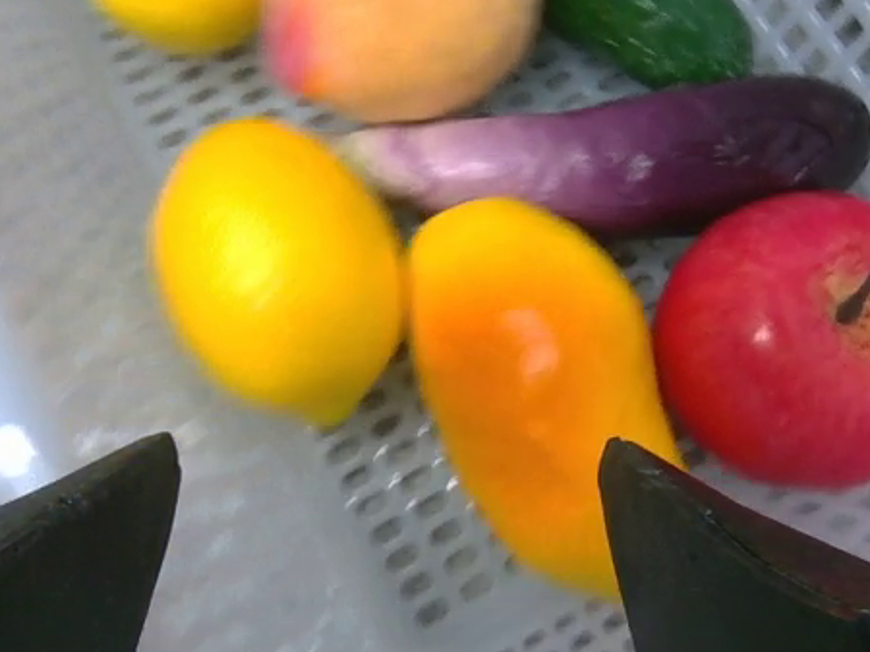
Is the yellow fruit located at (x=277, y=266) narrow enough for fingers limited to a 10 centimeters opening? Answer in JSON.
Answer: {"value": true}
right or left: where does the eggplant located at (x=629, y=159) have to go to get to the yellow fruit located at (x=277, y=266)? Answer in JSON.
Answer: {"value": "left"}
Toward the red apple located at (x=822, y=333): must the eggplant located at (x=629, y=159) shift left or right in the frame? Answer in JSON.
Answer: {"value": "right"}
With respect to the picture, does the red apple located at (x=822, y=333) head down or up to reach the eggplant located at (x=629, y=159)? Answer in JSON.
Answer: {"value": "up"}
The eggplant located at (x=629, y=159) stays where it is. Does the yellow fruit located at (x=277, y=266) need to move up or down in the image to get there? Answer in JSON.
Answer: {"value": "up"}
